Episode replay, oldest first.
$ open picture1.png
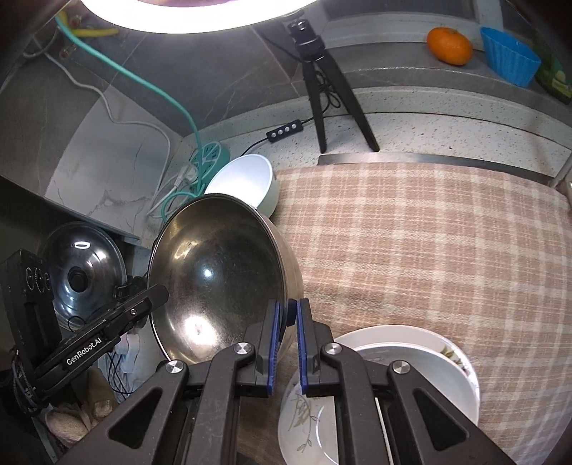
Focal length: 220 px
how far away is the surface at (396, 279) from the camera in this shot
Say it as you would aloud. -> twenty centimetres
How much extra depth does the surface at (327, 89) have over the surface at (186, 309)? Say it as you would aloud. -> eight centimetres
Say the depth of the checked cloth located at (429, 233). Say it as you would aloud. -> twenty centimetres
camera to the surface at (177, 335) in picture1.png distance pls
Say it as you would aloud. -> seventeen centimetres
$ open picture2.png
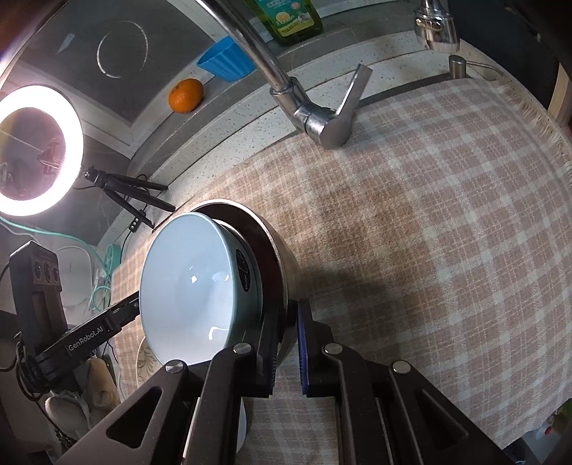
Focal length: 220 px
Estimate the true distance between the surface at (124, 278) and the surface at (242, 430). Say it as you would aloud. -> forty-three centimetres
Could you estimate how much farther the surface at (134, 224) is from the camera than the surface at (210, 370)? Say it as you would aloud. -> forty-two centimetres
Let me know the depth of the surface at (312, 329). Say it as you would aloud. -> nine centimetres
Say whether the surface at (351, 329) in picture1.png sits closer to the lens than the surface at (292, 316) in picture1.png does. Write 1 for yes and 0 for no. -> 0
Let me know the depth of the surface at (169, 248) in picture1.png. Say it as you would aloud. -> eighteen centimetres
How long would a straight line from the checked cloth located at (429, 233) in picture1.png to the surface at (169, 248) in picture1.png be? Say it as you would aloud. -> twenty-six centimetres
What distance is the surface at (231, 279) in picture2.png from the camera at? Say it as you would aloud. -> eleven centimetres
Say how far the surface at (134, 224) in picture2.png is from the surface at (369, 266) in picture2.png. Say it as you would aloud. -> fifty-six centimetres
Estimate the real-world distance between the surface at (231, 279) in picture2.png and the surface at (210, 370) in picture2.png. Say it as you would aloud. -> five centimetres
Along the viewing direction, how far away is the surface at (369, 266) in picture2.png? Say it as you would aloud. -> nineteen centimetres
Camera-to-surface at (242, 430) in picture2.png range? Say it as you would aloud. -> seventeen centimetres
